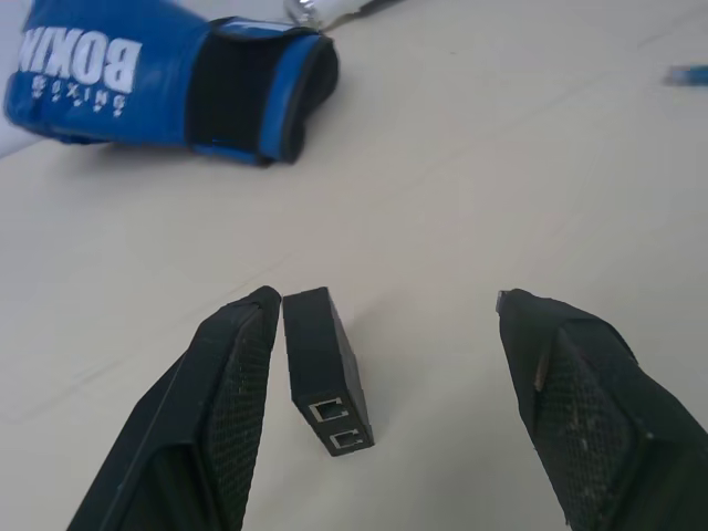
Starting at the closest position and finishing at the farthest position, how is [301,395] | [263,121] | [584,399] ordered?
[584,399] → [301,395] → [263,121]

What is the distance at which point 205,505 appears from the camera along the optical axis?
62 millimetres

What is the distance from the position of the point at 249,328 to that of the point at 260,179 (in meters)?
0.265

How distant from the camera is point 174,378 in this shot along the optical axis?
0.066 meters

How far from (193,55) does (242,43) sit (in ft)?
0.131

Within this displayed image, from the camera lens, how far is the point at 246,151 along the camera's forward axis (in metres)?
0.328

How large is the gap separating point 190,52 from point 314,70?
0.315 ft

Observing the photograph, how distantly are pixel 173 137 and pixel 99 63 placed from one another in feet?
0.260

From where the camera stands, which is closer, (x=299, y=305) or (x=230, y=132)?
(x=299, y=305)

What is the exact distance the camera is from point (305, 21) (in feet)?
1.582

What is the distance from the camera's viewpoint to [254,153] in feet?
1.071

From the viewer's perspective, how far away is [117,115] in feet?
1.143

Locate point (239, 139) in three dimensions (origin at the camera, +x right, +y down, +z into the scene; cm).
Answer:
(-8.6, -9.6, 32.8)

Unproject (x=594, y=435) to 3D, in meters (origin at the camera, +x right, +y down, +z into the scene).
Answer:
(0.035, 0.025, 0.063)

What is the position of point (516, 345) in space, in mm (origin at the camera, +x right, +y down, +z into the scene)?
(33, 16, 90)

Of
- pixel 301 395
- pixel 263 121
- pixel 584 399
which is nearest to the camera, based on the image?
pixel 584 399

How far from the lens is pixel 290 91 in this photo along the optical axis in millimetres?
315

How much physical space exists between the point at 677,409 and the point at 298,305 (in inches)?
4.62

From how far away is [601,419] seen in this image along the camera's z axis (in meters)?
0.061

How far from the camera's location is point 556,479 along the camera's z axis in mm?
74

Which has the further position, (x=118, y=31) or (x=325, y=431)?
(x=118, y=31)

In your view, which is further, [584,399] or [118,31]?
[118,31]

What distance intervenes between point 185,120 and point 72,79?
99 millimetres
